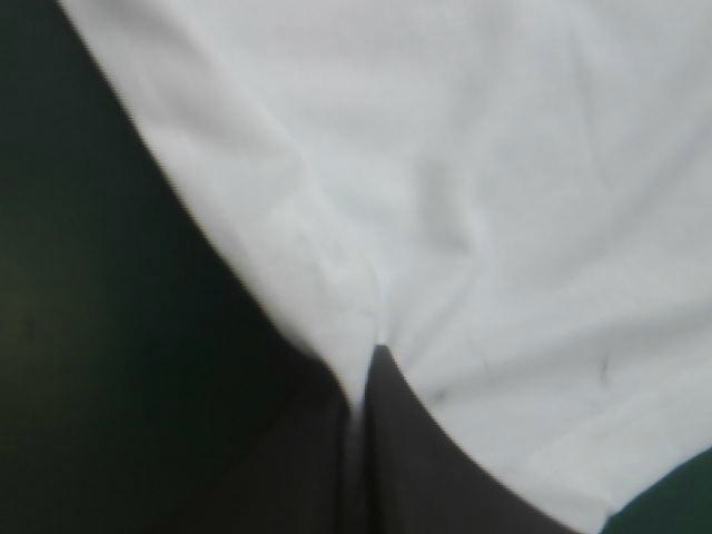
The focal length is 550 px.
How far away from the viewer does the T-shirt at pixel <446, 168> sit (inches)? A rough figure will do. 5 inches.
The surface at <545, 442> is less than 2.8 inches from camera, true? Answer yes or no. No.
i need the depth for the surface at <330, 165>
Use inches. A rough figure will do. 5 inches.
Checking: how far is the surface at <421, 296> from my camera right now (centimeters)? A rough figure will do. 14 centimeters.
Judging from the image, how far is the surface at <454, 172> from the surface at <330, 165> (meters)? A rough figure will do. 0.03 meters.
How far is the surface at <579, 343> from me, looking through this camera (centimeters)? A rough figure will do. 15 centimeters.
